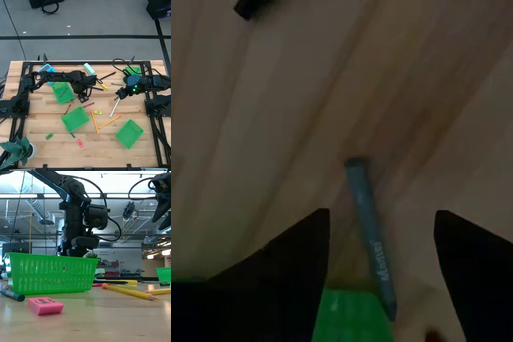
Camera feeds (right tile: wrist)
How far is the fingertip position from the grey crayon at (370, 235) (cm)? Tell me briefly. From the fingertips, the distance to the grey crayon at (370, 235) comes to 3.0 cm.
